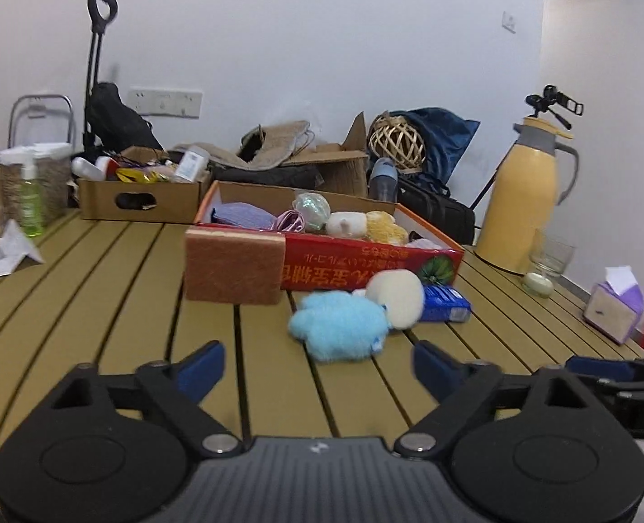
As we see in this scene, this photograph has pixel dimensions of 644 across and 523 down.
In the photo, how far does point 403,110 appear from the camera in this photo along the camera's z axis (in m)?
1.042

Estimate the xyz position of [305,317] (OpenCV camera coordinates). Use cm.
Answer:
(-1.4, 4.9, 29.3)

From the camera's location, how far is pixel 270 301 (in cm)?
34.5

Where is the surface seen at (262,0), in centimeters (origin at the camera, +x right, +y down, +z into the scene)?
(-19.6, -86.6, 85.8)

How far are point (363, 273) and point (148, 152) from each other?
0.629m

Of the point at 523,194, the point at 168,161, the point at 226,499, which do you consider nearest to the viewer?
the point at 226,499

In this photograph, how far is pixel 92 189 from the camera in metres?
0.445

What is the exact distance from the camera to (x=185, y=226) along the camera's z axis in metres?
0.512

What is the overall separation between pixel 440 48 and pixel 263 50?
0.673 m

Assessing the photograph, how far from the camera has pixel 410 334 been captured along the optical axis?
347 millimetres

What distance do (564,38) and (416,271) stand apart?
1689 millimetres

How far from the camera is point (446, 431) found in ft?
0.200

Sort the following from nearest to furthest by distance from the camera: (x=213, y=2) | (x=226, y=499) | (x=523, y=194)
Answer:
(x=226, y=499) < (x=523, y=194) < (x=213, y=2)

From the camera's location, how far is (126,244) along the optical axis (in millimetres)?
412

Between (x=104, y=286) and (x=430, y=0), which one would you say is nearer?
(x=104, y=286)

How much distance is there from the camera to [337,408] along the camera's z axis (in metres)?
0.232

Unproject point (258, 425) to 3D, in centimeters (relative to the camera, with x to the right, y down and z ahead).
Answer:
(-4.2, 11.0, 20.5)

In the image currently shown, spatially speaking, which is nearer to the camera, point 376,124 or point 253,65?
point 253,65

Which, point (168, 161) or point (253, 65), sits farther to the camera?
point (253, 65)

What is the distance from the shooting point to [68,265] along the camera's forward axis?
0.330 m

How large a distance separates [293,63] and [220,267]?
93.8 centimetres

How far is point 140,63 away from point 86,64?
0.697 ft

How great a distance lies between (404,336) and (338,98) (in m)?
0.966
